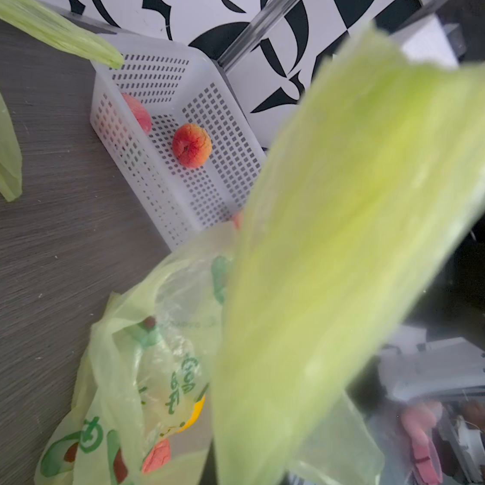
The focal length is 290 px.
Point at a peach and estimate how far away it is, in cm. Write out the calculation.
Location: (191, 140)
Opposite edges: (178, 159), (206, 131)
Apparent span = sqrt((206 - 178)**2 + (159 - 131)**2) = 40 px
Real span ~ 6.3 cm
Distance = focal length * real span / apparent span = 290 * 6.3 / 40 = 45.7 cm
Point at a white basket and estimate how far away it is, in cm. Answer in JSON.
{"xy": [168, 74], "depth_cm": 46.6}
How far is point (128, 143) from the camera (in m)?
0.36
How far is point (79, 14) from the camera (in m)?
0.48
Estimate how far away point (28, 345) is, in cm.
27.1
